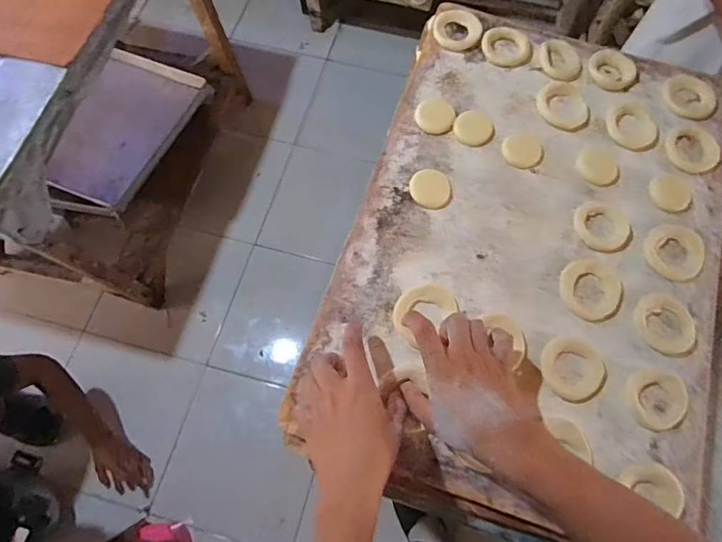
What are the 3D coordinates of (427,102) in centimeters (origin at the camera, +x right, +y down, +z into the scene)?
(8.9, -22.4, 62.4)

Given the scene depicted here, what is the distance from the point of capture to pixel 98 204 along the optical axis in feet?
4.516

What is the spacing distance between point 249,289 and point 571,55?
1.184 metres

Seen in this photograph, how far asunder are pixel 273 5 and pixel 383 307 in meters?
1.889

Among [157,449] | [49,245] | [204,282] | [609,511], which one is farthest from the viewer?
[204,282]

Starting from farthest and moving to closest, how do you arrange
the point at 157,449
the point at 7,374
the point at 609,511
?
the point at 157,449 → the point at 7,374 → the point at 609,511

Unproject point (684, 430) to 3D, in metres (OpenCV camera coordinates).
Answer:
(0.338, 0.165, 0.494)

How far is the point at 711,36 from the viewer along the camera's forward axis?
0.716m

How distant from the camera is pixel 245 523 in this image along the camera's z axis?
4.626 feet

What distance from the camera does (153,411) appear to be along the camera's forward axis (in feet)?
4.851

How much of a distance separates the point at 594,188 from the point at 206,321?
49.92 inches

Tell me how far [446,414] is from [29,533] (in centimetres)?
91.9

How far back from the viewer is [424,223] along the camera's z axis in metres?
0.576

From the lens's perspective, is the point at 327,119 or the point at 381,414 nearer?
the point at 381,414

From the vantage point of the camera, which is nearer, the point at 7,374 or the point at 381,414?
the point at 381,414

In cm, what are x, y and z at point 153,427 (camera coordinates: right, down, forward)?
(-59.6, 45.0, 146.7)

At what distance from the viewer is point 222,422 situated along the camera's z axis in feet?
4.879

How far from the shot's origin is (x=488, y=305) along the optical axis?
543 millimetres

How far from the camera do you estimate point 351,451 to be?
0.406m

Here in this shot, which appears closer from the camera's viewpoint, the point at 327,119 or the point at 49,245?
the point at 49,245

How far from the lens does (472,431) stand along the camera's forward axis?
0.411 m

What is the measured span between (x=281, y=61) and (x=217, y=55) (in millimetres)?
397

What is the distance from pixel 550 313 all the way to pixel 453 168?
0.213 meters
